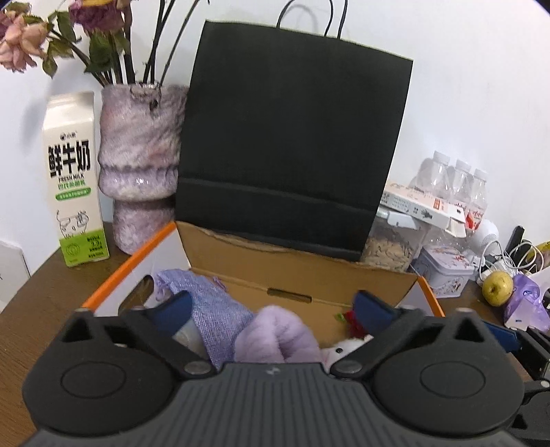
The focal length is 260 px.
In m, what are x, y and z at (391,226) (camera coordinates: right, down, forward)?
(0.170, -0.005, 0.347)

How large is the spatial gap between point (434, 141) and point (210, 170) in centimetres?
38.7

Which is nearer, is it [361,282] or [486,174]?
[361,282]

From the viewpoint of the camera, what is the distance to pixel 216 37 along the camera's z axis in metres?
0.225

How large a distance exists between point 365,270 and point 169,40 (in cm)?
44.2

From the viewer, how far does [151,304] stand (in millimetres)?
240

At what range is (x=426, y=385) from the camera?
4.6 centimetres

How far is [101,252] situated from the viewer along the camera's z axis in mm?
306

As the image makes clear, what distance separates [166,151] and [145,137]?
3.5 cm

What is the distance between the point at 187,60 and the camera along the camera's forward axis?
315mm

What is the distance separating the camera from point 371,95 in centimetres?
24.4

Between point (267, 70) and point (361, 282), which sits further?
point (361, 282)

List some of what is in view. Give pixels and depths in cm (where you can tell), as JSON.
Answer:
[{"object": "lilac knitted cloth", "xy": [213, 309], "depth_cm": 22.7}, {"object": "milk carton", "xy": [76, 178], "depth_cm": 24.3}, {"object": "black paper bag", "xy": [292, 137], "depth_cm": 27.5}, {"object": "open cardboard box", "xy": [309, 271], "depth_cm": 30.7}, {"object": "white plush toy", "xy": [340, 352]}]

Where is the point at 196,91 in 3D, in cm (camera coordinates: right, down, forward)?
(-8.7, -15.6, 25.2)

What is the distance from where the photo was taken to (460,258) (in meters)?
0.376

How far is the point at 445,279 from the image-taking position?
34.4 cm

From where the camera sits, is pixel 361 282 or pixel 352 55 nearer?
pixel 352 55

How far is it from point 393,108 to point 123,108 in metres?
0.307
